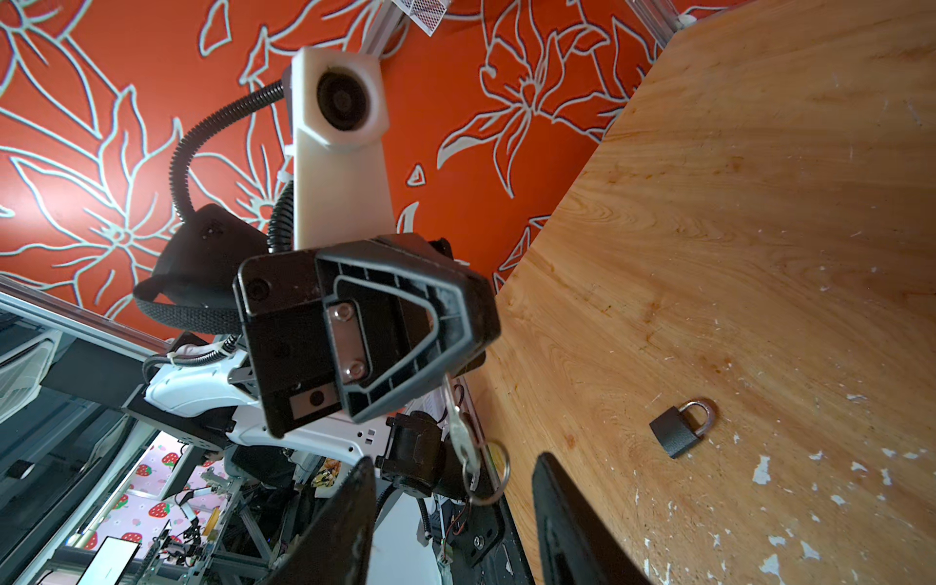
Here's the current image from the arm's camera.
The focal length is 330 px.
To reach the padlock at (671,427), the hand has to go right.
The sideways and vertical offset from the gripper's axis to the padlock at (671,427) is 19.2 centimetres right and 15.1 centimetres down.
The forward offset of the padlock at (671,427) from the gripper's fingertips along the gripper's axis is 14.2 centimetres.
